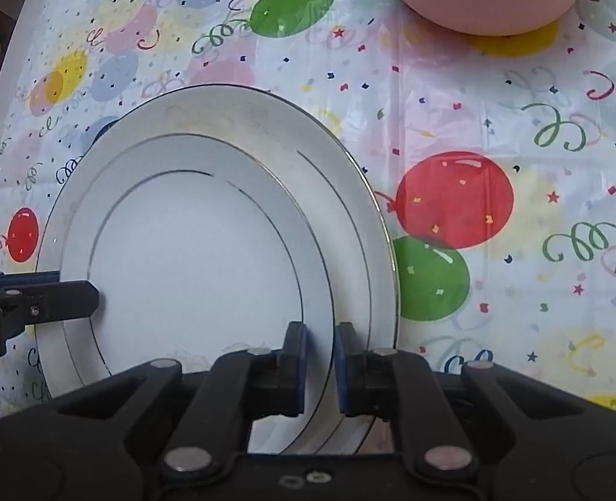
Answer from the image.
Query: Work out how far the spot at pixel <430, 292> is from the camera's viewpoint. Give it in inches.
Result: Close to 6.9 in.
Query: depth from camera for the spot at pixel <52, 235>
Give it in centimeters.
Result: Somewhere near 20.4 cm.
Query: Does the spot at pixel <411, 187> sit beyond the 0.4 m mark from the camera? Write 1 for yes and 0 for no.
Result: 0
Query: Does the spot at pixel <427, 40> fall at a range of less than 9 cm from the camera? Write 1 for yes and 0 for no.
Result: 0
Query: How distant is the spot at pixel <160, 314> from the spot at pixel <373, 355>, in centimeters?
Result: Best guess: 11.1 cm.
